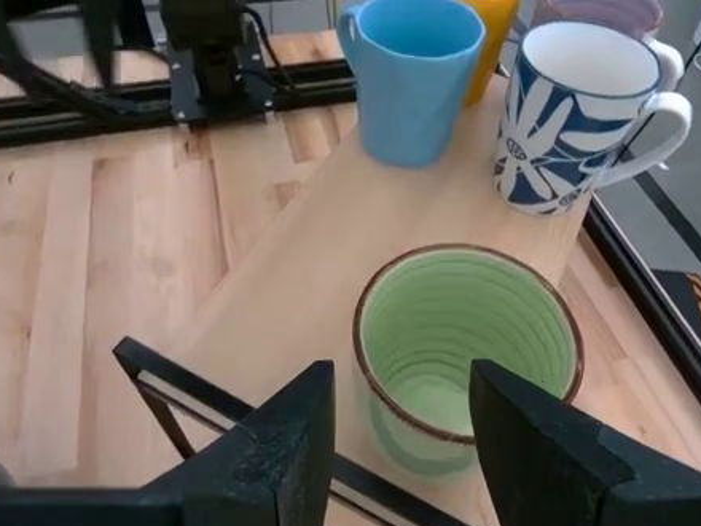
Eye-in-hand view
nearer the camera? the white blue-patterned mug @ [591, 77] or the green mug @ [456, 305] the green mug
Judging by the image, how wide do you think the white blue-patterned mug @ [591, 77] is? about 10.8 centimeters
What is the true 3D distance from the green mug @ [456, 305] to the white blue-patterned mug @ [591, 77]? about 17.5 centimeters
